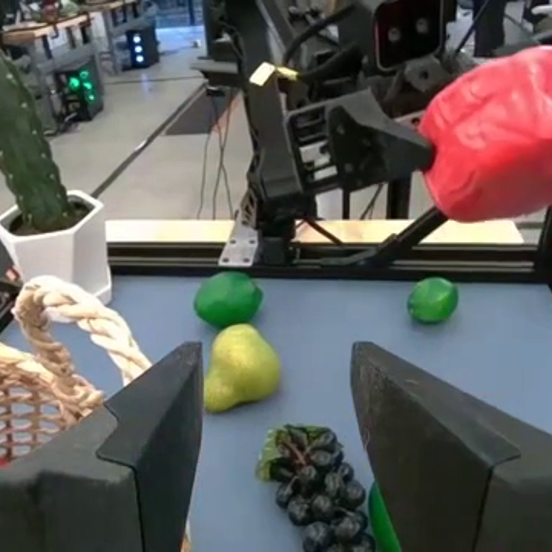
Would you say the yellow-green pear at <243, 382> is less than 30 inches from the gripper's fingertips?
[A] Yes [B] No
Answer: [A] Yes
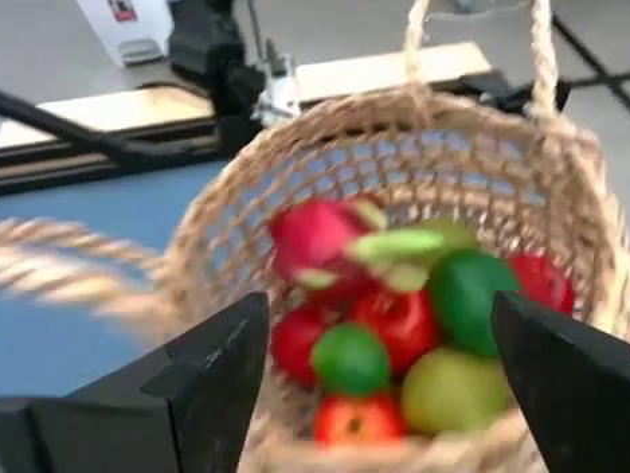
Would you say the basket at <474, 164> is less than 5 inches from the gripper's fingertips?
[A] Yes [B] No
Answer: [B] No
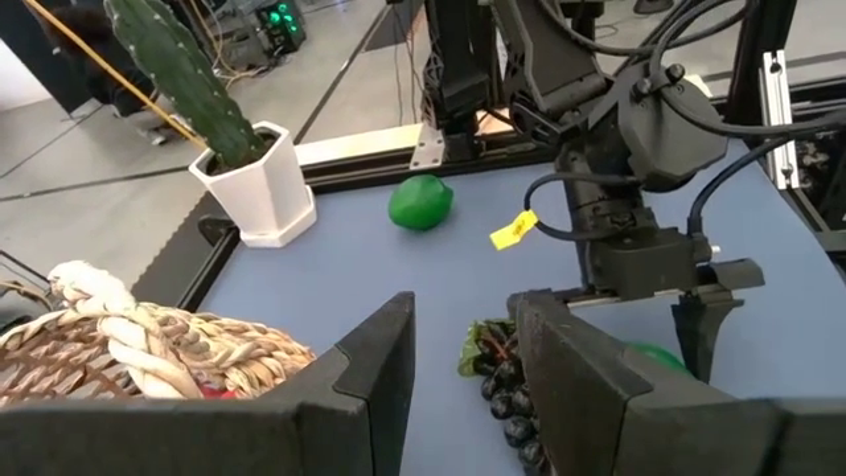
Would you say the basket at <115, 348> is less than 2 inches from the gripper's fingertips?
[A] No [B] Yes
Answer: [A] No
